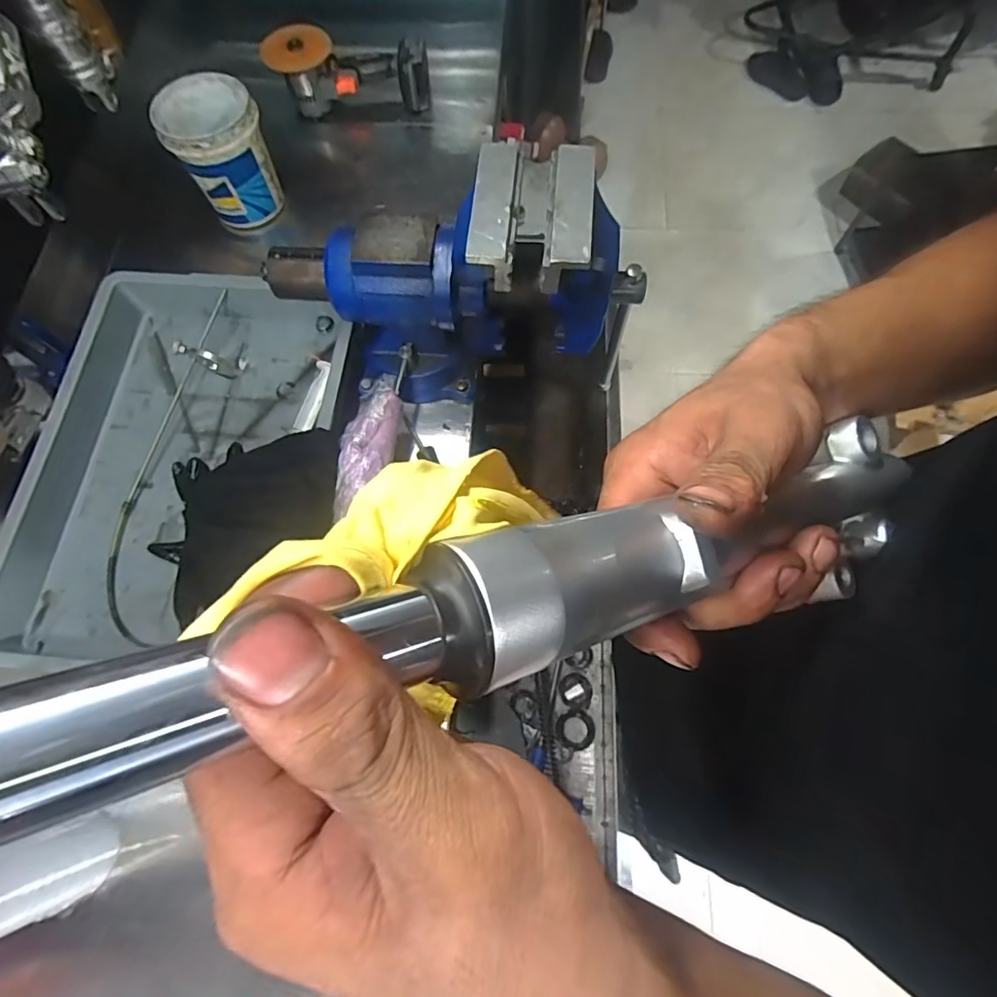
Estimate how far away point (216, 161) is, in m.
0.672
